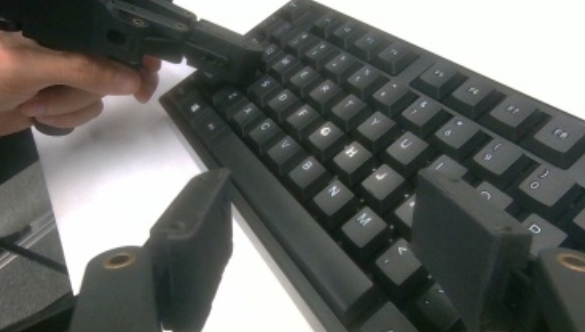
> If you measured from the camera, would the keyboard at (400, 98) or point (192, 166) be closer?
The keyboard at (400, 98) is nearer the lens.
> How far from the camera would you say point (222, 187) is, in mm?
Maybe 88 mm.
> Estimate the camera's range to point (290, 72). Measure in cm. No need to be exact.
Maybe 20 cm.
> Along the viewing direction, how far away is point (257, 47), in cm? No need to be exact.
Roughly 20 cm.
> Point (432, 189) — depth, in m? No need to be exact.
0.08 m.
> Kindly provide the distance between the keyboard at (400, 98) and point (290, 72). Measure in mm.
68 mm
